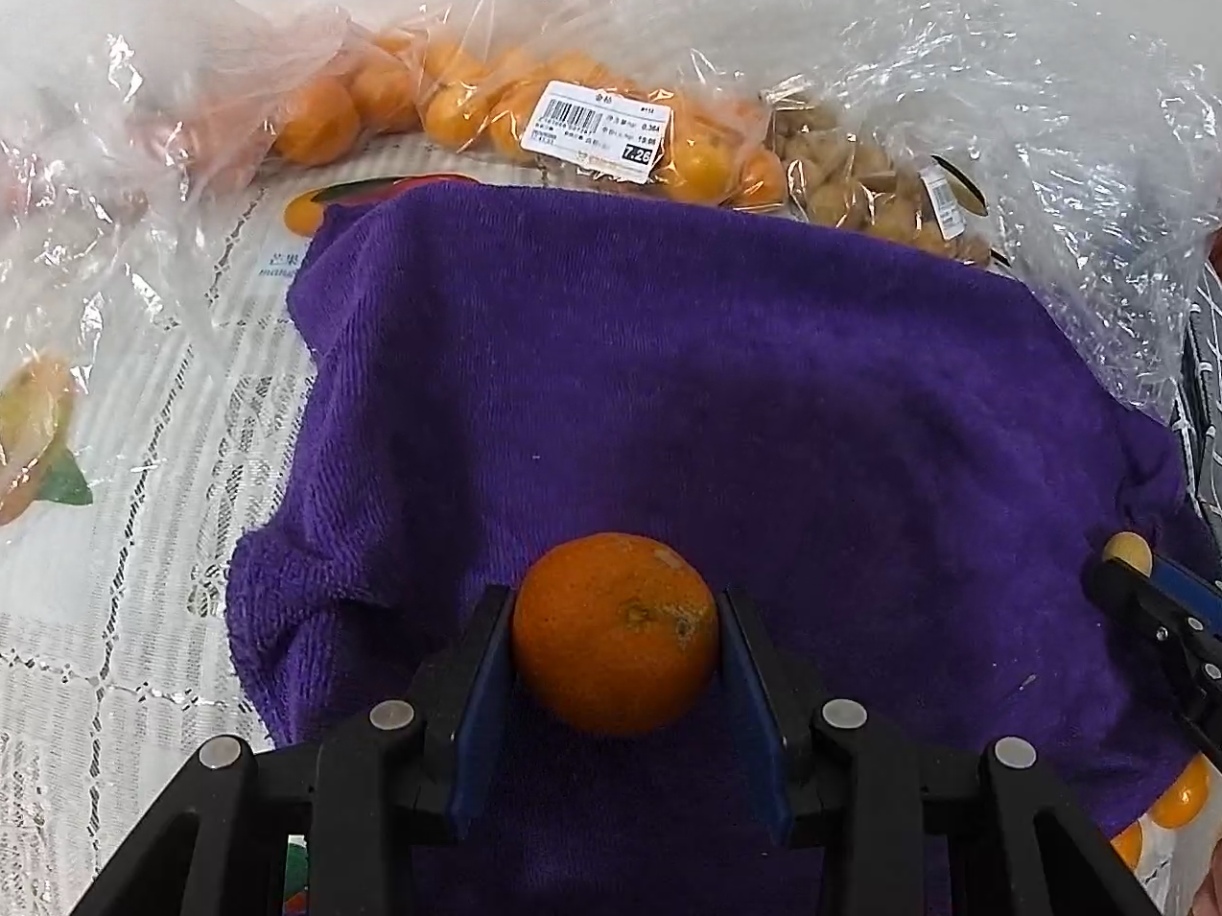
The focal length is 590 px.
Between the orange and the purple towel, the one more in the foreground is the orange.
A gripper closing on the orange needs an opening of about 38 mm.
